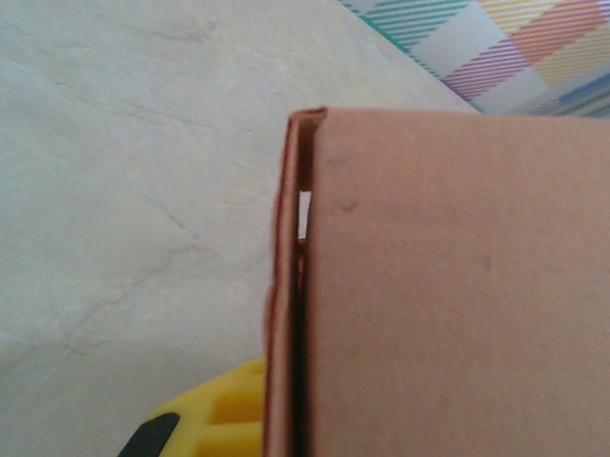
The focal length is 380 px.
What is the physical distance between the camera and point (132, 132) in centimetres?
17.7

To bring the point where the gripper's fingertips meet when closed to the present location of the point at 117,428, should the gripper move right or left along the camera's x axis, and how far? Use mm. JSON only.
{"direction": "left", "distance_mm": 68}

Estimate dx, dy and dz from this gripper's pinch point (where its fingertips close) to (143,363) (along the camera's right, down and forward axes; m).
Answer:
(-0.064, 0.019, 0.057)

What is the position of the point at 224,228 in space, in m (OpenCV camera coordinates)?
(-0.039, 0.000, 0.196)

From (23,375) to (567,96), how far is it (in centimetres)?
75.5

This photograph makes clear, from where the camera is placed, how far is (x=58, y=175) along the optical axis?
0.491 ft

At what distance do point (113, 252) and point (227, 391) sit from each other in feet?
0.35

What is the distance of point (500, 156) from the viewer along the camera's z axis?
0.06 m

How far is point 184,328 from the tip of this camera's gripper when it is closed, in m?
0.09

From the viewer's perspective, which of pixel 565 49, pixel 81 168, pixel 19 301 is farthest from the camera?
pixel 565 49

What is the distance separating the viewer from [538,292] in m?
0.05

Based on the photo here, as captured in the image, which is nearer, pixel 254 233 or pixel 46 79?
pixel 46 79

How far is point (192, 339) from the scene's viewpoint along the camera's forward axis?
0.17 m

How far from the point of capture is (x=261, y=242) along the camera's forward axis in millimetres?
209

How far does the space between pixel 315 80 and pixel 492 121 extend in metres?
0.25

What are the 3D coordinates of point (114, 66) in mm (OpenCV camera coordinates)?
(-90, -80, 181)

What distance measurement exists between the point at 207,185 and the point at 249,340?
0.271ft

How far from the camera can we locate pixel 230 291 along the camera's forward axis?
0.612 feet

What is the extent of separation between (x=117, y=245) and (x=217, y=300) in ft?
0.17

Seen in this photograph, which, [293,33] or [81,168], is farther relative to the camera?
[293,33]

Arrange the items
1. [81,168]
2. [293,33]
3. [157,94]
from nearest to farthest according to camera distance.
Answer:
[81,168] → [157,94] → [293,33]

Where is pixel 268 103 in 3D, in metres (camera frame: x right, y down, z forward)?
(-0.021, -0.084, 0.249)

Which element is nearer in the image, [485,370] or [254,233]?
[485,370]

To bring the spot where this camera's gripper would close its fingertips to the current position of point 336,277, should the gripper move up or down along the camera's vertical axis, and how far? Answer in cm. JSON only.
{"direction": "up", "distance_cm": 2.9}

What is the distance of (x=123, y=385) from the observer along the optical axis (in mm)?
143

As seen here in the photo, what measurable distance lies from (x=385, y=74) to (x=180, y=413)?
388 mm

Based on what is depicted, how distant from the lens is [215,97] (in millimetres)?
219
